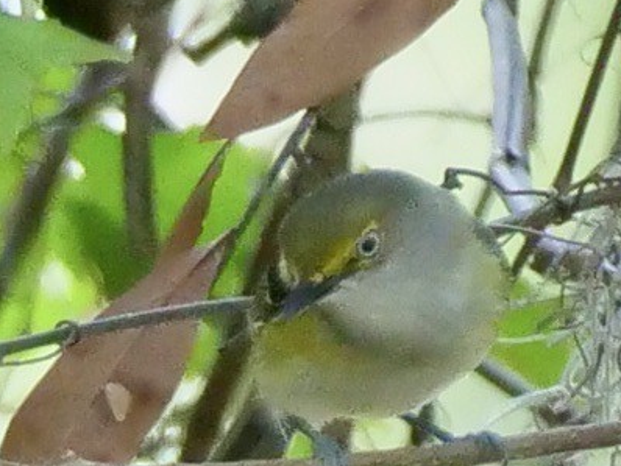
1. The small bird — how wide is it in reality (cm)?
6
2. How far is the small bird @ (372, 301) away from the dangling dead leaf @ (83, 427) (cm)?
13
3. Between the dangling dead leaf @ (83, 427) and the small bird, which is at greater depth?
small bird
